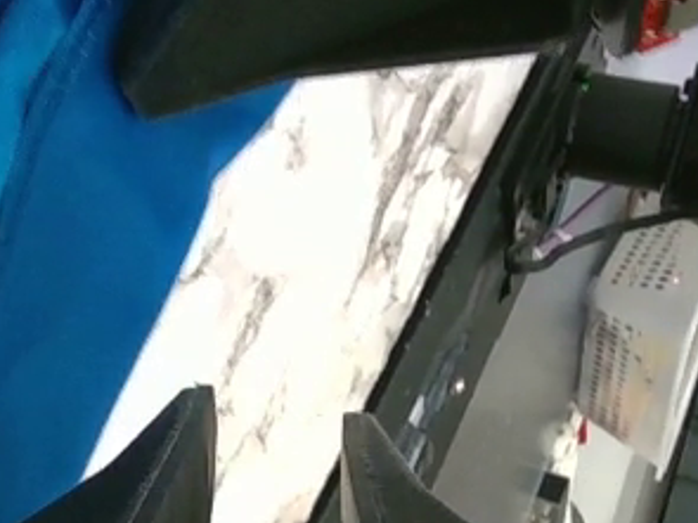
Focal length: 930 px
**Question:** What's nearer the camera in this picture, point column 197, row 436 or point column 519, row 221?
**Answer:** point column 197, row 436

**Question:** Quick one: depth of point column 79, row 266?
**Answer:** approximately 170 millimetres

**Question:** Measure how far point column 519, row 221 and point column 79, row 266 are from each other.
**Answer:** approximately 363 millimetres

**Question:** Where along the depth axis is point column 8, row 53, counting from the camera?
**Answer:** approximately 138 millimetres

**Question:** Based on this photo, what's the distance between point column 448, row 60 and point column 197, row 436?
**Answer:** approximately 81 millimetres

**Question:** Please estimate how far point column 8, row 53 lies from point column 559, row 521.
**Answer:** approximately 885 millimetres

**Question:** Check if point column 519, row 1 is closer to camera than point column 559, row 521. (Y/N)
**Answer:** Y

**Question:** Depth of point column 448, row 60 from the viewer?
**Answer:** approximately 166 millimetres

